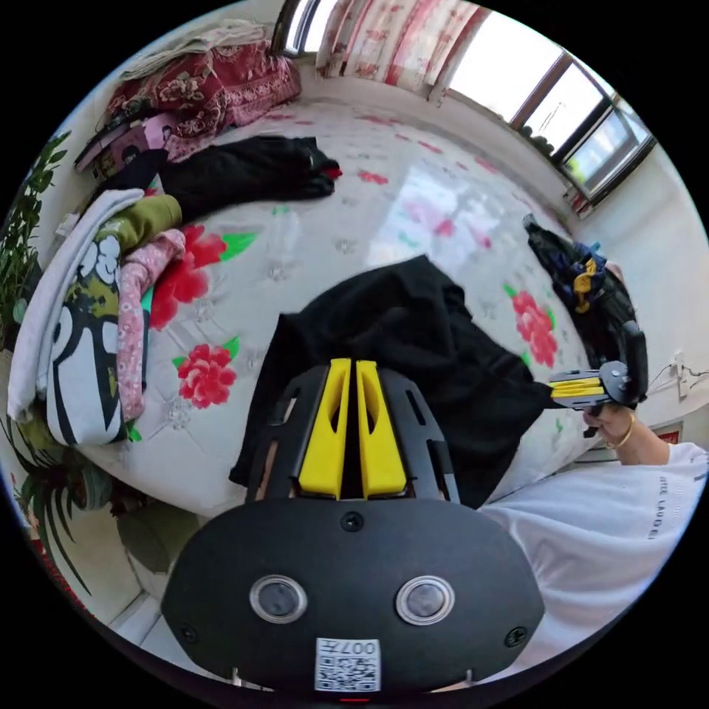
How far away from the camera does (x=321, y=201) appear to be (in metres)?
0.352

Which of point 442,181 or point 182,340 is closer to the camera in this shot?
point 182,340

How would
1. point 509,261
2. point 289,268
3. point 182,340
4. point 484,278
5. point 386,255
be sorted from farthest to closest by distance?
point 509,261 > point 484,278 > point 386,255 > point 289,268 > point 182,340

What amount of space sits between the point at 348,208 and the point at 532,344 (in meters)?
0.516

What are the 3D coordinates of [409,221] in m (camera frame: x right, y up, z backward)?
(0.117, 0.310, -0.396)

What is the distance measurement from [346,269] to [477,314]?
26.2cm

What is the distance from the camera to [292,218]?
1.048ft

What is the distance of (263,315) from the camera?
0.855 ft

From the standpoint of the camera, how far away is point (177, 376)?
208 mm

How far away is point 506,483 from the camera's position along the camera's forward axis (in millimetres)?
277

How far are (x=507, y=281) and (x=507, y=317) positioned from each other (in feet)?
0.425

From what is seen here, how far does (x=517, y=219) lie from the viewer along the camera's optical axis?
647 mm

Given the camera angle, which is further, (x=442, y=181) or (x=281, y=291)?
(x=442, y=181)

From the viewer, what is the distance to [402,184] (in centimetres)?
45.5

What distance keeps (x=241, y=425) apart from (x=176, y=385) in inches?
4.16

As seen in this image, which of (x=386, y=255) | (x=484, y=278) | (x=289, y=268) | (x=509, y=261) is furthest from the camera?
(x=509, y=261)

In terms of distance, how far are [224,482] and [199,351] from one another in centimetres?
16.6

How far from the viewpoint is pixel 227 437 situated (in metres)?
0.205

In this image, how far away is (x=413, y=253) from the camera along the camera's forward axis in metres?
0.363

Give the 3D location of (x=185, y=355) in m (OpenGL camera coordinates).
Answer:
(-0.226, 0.007, -0.219)

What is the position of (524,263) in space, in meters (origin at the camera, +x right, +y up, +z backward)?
(0.557, 0.324, -0.510)

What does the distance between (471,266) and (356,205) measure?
28.8 cm

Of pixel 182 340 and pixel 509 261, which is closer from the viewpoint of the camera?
pixel 182 340
